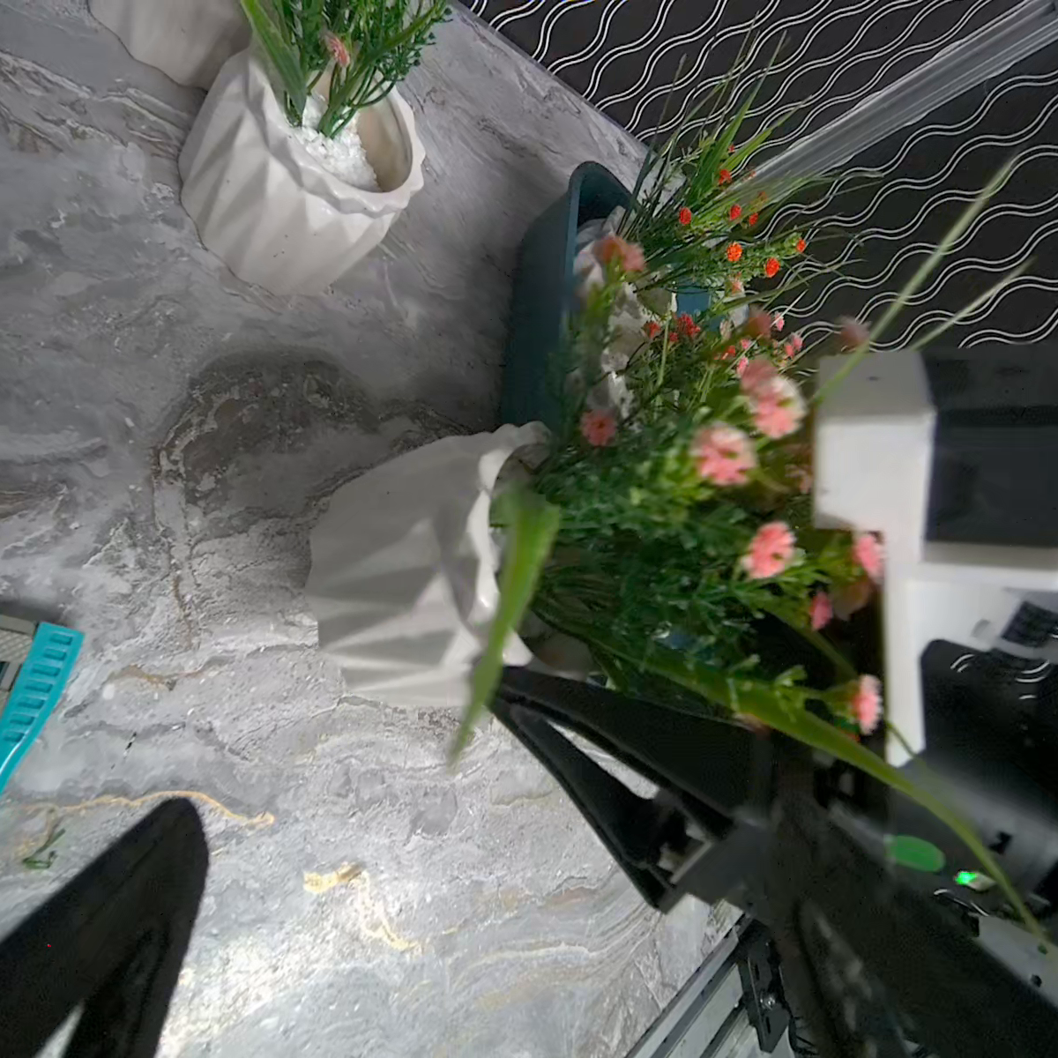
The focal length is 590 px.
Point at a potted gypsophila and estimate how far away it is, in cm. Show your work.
Pixel: (300, 160)
Edges: (196, 120), (423, 155)
Size in pixels = √((423 − 196)² + (155 − 120)²) = 230 px
True size ≈ 10.0 cm
Depth = focal length × true size ÷ size in pixels = 590 × 10.0 ÷ 230 = 25.7 cm
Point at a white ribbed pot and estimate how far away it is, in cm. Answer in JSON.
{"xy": [182, 38], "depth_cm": 28.1}
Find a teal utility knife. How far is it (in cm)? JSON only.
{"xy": [0, 681], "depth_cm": 19.2}
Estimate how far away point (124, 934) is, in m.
0.076
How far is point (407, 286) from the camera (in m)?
0.372
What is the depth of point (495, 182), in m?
0.461
